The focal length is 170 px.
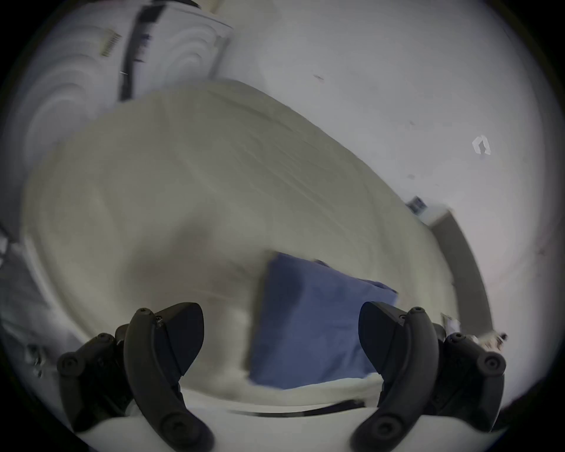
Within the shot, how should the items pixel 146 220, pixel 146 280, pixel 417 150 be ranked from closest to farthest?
pixel 146 280 < pixel 146 220 < pixel 417 150

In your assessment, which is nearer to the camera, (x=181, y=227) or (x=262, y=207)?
(x=181, y=227)

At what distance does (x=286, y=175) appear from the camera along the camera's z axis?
38.2 centimetres

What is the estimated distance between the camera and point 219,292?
19.8 centimetres

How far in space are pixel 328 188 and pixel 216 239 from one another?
1.077 feet

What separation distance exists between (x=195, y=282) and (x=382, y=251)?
43.9 centimetres

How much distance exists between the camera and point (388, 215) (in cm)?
54.7

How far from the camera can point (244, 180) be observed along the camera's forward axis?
316 mm

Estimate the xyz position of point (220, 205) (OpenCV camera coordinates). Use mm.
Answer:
(-102, -35, 261)

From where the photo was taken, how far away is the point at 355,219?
1.368ft

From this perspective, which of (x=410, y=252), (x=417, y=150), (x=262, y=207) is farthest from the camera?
(x=417, y=150)

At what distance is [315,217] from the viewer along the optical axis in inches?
13.67

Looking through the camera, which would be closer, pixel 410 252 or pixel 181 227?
pixel 181 227

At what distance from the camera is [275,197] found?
32.8 centimetres

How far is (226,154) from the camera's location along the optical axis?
13.10 inches

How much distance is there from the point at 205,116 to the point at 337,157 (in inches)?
20.52

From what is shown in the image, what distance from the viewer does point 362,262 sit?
13.47 inches

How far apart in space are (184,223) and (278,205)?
173 mm

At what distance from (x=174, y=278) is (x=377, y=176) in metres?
0.962

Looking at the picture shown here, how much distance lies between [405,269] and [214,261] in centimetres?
52.0

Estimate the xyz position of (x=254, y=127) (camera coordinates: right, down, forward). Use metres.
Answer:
(-0.089, -0.308, 0.457)

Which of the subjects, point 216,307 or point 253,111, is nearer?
point 216,307

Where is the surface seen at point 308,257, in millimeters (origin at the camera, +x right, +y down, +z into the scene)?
(45, 53, 285)
